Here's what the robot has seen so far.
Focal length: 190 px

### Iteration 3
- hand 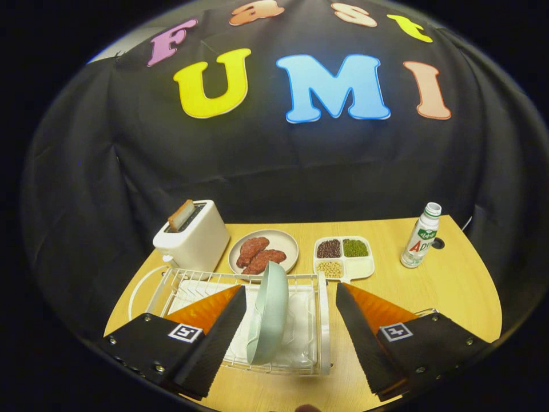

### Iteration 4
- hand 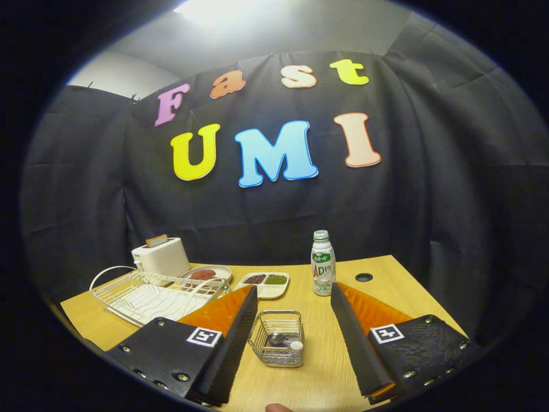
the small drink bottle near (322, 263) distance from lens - 0.42m
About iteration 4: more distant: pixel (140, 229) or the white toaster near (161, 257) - pixel (140, 229)
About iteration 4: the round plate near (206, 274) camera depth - 0.62m
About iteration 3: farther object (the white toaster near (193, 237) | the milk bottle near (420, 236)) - the white toaster
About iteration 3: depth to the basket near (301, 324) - 0.30m
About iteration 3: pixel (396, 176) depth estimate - 0.58m
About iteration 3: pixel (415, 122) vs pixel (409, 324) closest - pixel (409, 324)
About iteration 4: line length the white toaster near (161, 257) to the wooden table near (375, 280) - 0.72m
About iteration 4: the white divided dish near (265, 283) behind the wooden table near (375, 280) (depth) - 0.08m
